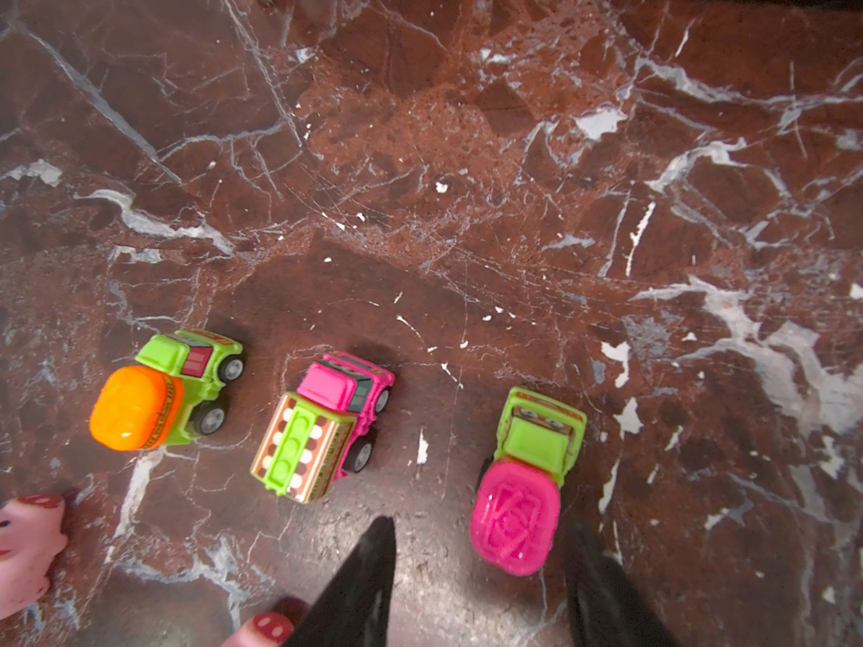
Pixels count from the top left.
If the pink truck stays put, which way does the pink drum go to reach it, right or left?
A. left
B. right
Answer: A.
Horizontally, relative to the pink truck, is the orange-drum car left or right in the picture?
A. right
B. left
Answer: B.
